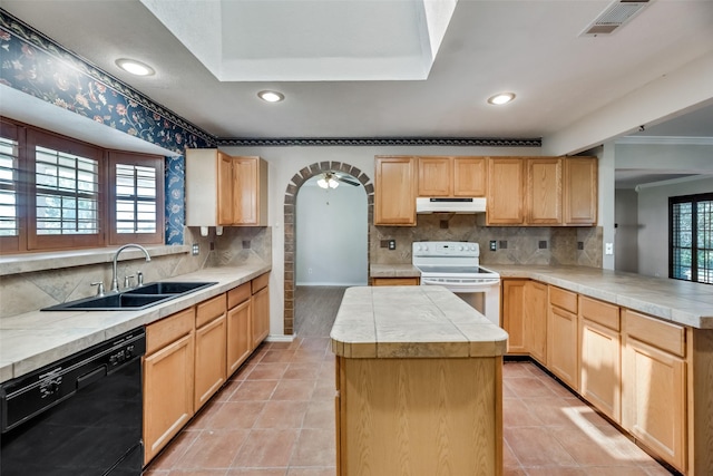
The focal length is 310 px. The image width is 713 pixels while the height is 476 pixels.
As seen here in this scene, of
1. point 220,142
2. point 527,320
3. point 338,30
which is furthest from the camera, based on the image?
point 220,142

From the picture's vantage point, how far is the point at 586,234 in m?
3.40

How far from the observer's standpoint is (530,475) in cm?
170

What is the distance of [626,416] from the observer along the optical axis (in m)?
1.95

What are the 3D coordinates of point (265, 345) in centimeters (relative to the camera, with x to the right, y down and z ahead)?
(-104, 122, 359)

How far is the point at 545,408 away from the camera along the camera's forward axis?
7.61 ft

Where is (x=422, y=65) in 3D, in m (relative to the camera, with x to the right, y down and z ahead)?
(0.45, -1.18, 2.14)

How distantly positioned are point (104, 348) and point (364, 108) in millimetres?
2381

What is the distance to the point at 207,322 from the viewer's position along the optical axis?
2.28m

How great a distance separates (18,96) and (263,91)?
4.36 ft

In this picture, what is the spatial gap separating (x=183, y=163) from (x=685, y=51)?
3.77 metres

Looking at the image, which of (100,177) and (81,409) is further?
(100,177)

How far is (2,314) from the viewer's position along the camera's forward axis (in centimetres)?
153

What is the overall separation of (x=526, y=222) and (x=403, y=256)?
135 centimetres

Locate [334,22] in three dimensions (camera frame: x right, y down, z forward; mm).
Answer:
(-142, -1410, 2062)

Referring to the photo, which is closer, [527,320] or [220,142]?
[527,320]

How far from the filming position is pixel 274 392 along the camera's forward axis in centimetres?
256

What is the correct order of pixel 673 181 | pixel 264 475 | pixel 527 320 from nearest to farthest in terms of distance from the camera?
pixel 264 475 < pixel 527 320 < pixel 673 181

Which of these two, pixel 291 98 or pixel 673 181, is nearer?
pixel 291 98

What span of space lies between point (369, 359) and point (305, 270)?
611 centimetres

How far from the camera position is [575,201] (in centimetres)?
326

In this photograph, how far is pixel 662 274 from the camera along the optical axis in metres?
6.49

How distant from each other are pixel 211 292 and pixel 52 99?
1.42 metres
